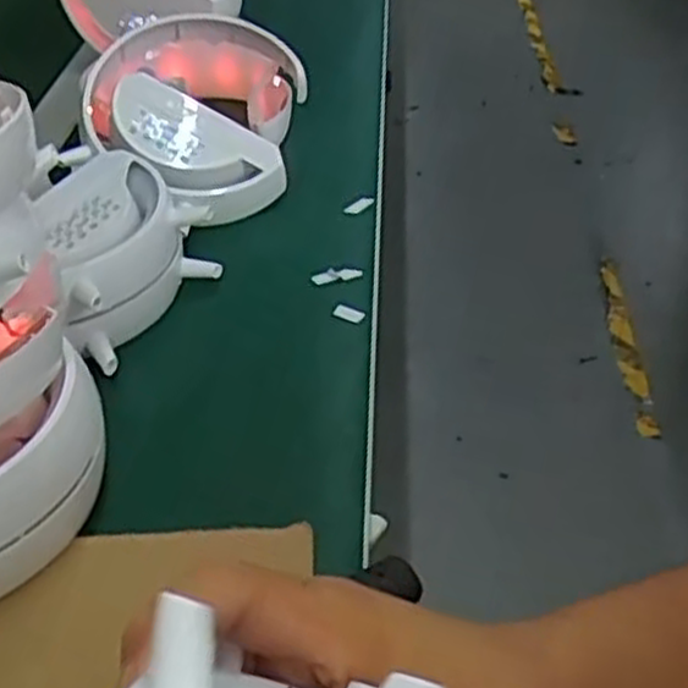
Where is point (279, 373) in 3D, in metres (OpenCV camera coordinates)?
(-0.035, 0.016, 0.502)

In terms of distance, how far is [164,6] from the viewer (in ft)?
2.476

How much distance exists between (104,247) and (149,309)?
0.148 feet

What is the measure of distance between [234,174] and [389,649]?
1.367 ft

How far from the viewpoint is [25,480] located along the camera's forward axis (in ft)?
1.204

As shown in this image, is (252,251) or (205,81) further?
(205,81)

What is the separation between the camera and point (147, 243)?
51.4 centimetres

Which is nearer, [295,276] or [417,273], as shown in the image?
[295,276]

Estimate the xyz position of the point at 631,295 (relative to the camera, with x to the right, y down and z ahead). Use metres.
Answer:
(0.519, -0.089, 1.648)

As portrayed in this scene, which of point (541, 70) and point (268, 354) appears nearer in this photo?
point (268, 354)

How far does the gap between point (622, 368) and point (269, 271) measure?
1100mm

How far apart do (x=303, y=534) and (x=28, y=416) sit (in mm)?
134

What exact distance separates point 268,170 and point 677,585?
378mm

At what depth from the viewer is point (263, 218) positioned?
1.959 feet

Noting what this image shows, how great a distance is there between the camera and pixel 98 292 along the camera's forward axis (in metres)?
0.468

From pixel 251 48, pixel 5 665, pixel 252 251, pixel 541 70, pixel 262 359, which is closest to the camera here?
pixel 5 665

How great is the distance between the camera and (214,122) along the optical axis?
0.599 meters

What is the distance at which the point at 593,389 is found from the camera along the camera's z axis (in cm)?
149.1

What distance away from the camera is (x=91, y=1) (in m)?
0.775

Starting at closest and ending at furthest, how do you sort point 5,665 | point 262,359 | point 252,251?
point 5,665
point 262,359
point 252,251

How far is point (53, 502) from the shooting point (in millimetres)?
376

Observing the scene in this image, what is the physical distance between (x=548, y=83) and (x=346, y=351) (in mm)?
2166

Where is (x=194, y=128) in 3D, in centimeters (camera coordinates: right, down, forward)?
(-9.7, -14.0, 59.5)
